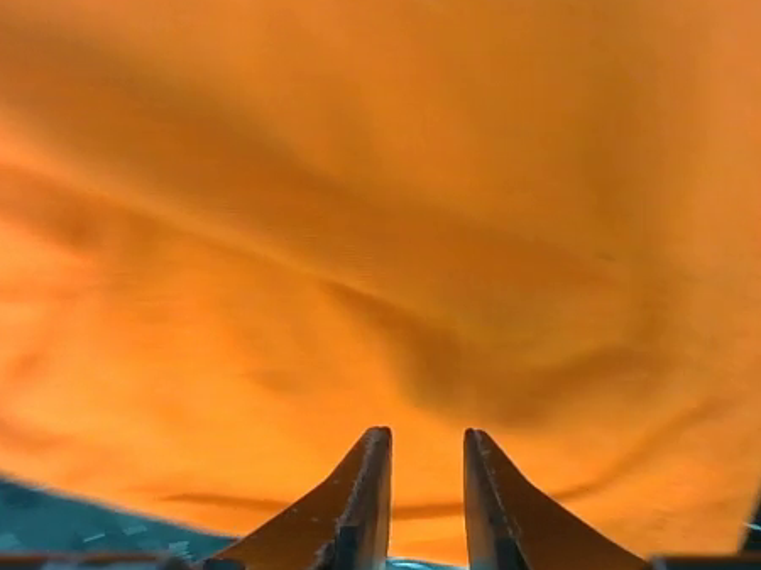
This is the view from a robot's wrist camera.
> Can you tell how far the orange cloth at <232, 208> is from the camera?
Approximately 5.7 inches.
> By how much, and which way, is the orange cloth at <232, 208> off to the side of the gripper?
From here, 1.7 inches to the left.
